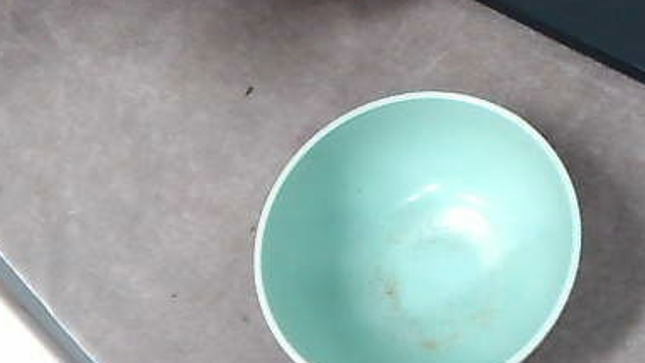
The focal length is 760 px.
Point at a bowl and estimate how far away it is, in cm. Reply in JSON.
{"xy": [419, 235], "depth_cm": 33.5}
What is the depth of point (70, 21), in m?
0.46
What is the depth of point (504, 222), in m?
0.32
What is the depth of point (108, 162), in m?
0.41
